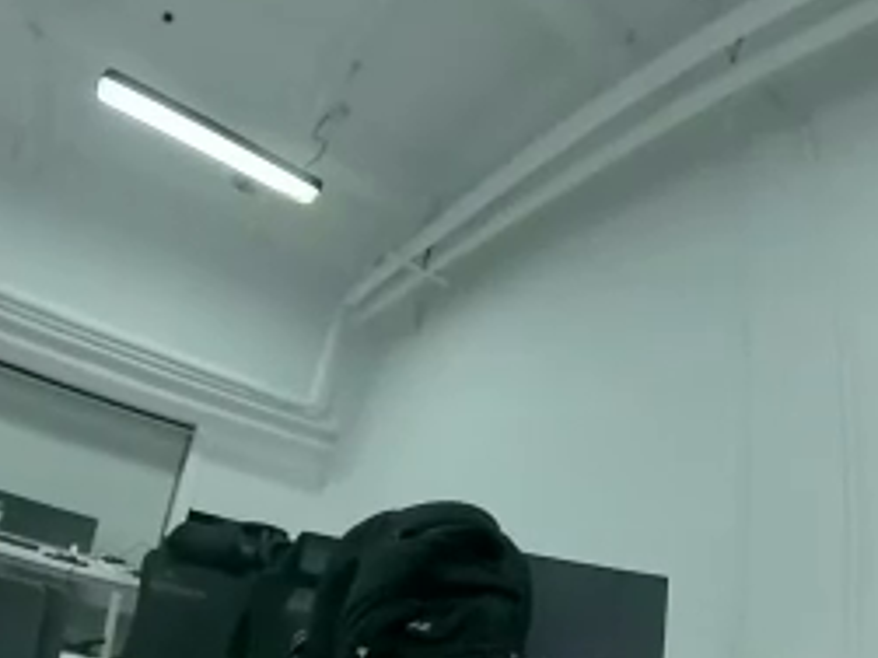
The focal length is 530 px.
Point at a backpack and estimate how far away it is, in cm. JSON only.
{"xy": [414, 586], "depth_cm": 64.1}
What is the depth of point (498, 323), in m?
2.633
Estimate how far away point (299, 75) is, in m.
2.360
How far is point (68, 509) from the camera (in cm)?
286.4
